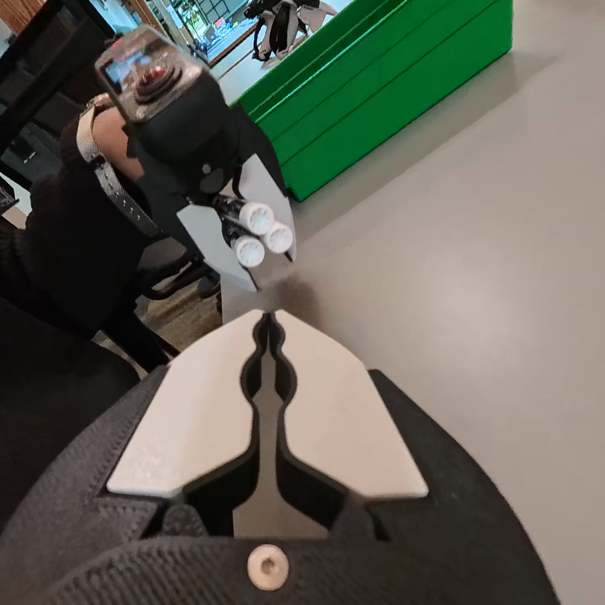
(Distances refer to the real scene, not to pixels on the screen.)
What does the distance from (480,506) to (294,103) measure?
0.372 m

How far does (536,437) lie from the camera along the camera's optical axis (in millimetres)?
151

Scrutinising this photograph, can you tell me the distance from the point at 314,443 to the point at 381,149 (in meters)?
0.399

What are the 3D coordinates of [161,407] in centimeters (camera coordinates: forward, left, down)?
(7.8, 3.5, 2.6)

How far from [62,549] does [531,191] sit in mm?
301

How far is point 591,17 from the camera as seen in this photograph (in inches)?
14.46

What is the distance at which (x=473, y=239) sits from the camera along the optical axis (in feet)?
0.814

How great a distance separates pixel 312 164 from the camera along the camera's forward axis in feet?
1.302

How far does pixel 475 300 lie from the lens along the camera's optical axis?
0.214m

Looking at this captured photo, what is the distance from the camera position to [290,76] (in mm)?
522

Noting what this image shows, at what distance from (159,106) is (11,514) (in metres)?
0.254

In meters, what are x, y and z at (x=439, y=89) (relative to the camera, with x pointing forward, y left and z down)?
(0.400, -0.141, -0.222)

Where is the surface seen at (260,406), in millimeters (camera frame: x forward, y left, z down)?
(236, 32, 76)

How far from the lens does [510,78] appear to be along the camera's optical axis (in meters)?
0.368

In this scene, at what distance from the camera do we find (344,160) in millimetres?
408

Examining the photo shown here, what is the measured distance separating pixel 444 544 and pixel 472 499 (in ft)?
0.040

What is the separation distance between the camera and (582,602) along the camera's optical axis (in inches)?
4.45

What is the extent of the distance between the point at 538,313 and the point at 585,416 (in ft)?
0.191
